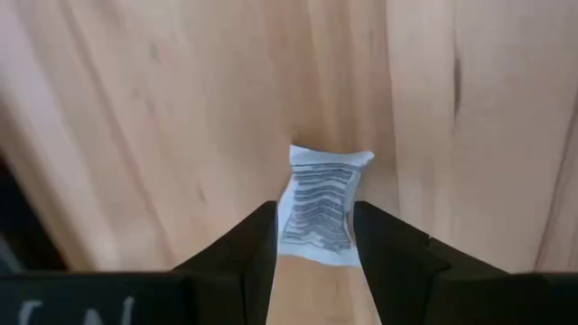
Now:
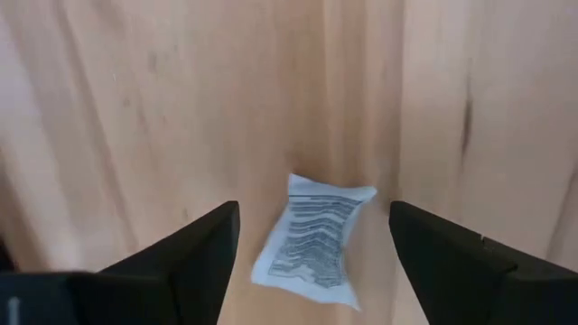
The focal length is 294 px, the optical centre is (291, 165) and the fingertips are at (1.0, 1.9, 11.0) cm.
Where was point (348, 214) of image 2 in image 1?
[349, 179]
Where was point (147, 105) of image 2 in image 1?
[154, 94]
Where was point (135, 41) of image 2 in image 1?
[137, 34]
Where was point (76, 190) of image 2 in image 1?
[106, 188]
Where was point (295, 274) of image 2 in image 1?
[306, 241]
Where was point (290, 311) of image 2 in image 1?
[305, 276]
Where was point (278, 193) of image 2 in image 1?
[281, 163]
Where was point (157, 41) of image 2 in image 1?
[156, 32]
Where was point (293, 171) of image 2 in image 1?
[293, 142]
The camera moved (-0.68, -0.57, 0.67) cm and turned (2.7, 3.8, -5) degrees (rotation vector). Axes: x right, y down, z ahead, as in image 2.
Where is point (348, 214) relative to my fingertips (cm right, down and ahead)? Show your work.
Same point in image 1: (349, 179)
Lens distortion: small
Corrected for the turn = (349, 179) rotated by (-2.7, -3.8, 5) degrees = (327, 197)
Shift in x = 327 - 348 = -21 px
Pixels from centre = 327 - 291 = 36 px
Depth = (focal length * move right - pixels from centre * move ahead) / shift = (294 * (-0.68) - 36 * 0.67) / (-21) = (-199.92 - 24.12) / (-21) = -224.04 / (-21) = 10.7 cm
Right of the camera = (x - centre x) * depth / focal length = (348 - 291) * 10.7 / 294 = 2.1 cm
Down from the camera = (y - centre y) * depth / focal length = (214 - 165) * 10.7 / 294 = 1.8 cm
Offset = (right, down, depth) - fingertips = (2.1, 1.8, 10.7) - (1.0, 1.9, 11.0) = (1.1, -0.1, -0.3) cm
Is that point where the fingertips would close? yes
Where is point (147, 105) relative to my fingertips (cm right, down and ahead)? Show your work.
Same point in image 1: (154, 94)
Lens distortion: small
Corrected for the turn = (154, 94) rotated by (-2.7, -3.8, 5) degrees = (138, 94)
Shift in y = 94 - 105 = -11 px
Pixels from centre = 94 - 165 = -71 px
Depth = (focal length * move down - pixels from centre * move ahead) / shift = (294 * (-0.57) - (-71) * 0.67) / (-11) = (-167.58 - (-47.57)) / (-11) = -120.01 / (-11) = 10.9 cm
Right of the camera = (x - centre x) * depth / focal length = (147 - 291) * 10.9 / 294 = -5.3 cm
Down from the camera = (y - centre y) * depth / focal length = (105 - 165) * 10.9 / 294 = -2.2 cm
Offset = (right, down, depth) - fingertips = (-5.3, -2.2, 10.9) - (1.0, 1.9, 11.0) = (-6.3, -4.1, -0.1) cm
Is that point where the fingertips would close? no
